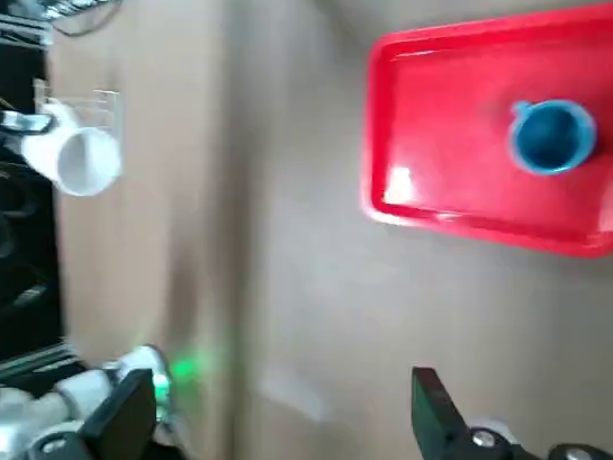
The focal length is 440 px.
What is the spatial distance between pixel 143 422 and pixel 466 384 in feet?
1.910

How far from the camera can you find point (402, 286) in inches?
26.23

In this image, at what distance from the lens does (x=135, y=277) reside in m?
1.243

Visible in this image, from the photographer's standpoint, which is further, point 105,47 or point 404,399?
point 105,47

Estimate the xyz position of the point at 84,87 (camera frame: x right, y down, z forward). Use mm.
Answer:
(-673, -435, 1311)

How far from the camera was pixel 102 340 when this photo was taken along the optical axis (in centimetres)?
146.1

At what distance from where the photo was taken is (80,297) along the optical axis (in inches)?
60.70

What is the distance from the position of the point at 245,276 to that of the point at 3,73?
1.156 metres

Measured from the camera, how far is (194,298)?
41.60 inches

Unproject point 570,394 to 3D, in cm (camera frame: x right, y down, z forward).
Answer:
(32.3, 20.1, 53.0)

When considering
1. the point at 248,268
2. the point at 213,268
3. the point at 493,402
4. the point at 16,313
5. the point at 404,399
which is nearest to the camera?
the point at 493,402

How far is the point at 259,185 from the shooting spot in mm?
848

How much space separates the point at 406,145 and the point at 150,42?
0.745 meters

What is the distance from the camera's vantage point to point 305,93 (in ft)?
2.431

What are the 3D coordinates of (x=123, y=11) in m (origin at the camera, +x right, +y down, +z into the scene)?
(-0.473, -0.564, 1.107)

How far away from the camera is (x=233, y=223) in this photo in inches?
36.08

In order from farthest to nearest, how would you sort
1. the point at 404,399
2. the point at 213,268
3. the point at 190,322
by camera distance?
the point at 190,322 > the point at 213,268 > the point at 404,399

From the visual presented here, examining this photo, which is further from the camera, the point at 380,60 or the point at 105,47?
the point at 105,47

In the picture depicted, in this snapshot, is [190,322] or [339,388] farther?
[190,322]

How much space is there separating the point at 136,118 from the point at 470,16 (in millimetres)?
876

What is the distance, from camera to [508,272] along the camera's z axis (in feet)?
1.831

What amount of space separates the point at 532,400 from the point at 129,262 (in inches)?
41.91

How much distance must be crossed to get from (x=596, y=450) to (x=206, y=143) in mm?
926
